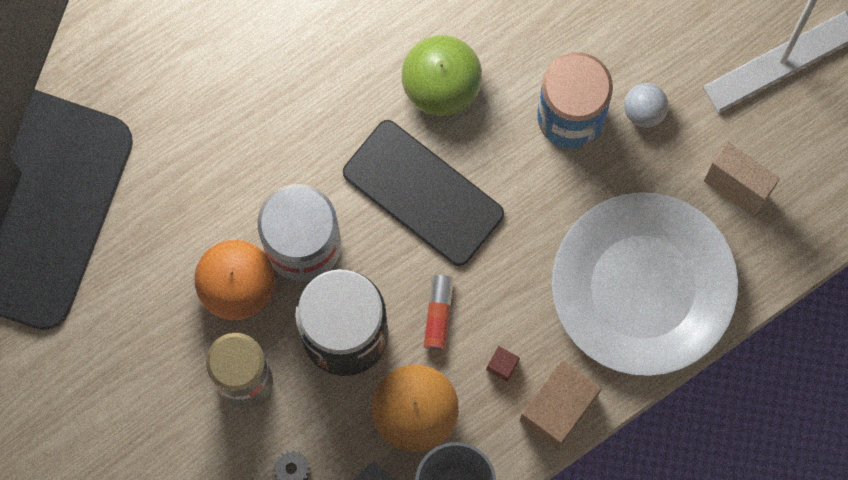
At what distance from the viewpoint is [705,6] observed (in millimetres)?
2542

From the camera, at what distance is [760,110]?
8.272 ft

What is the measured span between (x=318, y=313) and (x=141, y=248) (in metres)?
0.24

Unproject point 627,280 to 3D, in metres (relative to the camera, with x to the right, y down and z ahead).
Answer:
(0.195, 0.039, 2.485)

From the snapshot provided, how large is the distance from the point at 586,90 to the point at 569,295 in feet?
0.67

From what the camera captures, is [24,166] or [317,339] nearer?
[317,339]

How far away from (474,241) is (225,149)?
0.850 feet

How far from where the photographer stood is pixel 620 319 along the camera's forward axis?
97.57 inches

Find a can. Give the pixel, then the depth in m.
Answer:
(239, 370), 2.339 m

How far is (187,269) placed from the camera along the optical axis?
2494mm

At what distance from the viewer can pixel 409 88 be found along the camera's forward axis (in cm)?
247.3

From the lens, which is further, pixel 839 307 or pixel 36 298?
pixel 839 307

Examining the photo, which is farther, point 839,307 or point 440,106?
point 839,307

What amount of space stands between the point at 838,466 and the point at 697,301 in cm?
78.2

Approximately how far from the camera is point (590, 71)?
7.886 ft

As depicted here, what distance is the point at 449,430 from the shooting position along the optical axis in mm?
2413

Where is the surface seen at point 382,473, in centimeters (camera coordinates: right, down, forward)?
(-3.8, 21.5, 238.3)

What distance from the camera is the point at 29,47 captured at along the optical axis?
2323 millimetres
